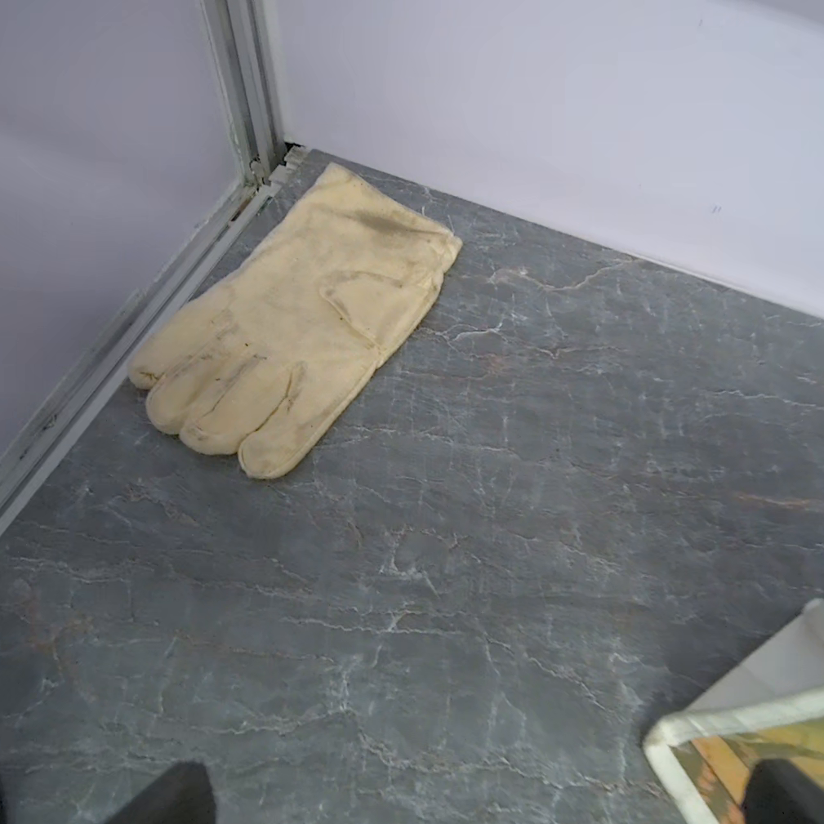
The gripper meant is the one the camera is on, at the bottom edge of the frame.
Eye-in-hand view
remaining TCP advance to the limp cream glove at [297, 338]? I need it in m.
0.317 m
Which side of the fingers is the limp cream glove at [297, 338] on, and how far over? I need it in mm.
left: 115 mm
